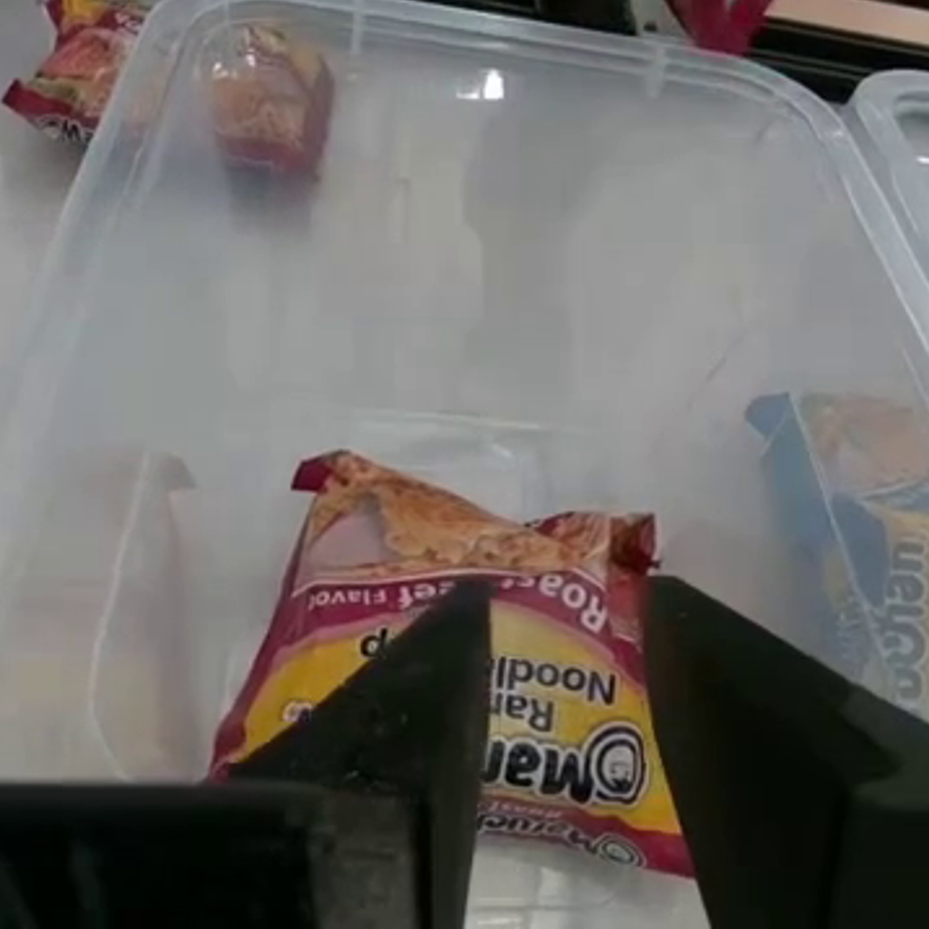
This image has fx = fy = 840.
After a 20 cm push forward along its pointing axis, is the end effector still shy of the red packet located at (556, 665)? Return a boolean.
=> false
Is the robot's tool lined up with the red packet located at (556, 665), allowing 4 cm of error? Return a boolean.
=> false
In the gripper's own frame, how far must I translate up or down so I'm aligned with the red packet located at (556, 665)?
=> down by 7.4 cm
